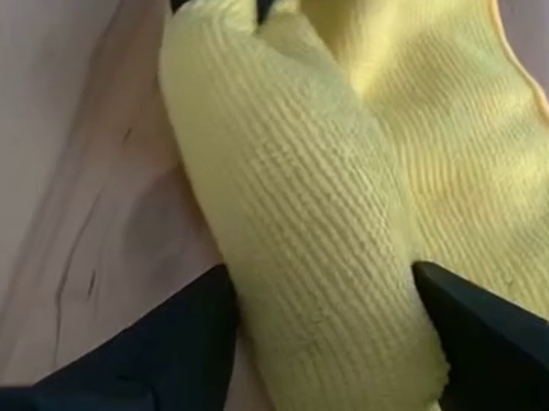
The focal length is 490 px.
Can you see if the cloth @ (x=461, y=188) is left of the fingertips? No
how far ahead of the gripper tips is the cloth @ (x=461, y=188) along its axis 2.0 cm
